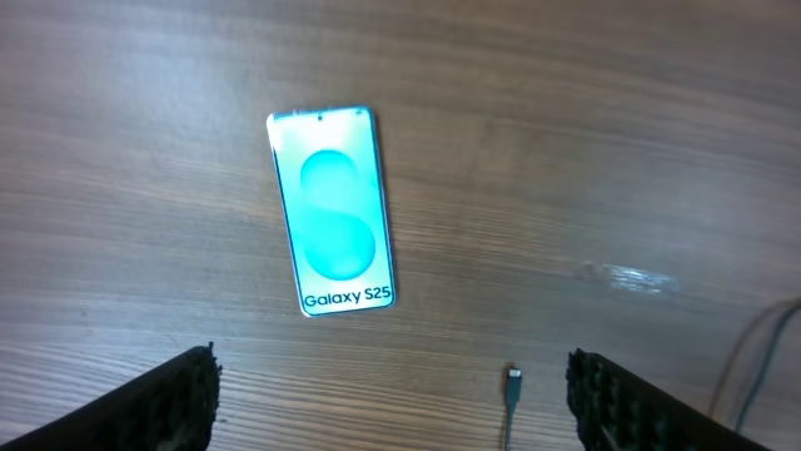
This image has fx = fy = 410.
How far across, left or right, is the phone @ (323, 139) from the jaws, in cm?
Estimate: 5.2cm left.
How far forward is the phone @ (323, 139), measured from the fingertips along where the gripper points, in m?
0.199m along the approach axis.
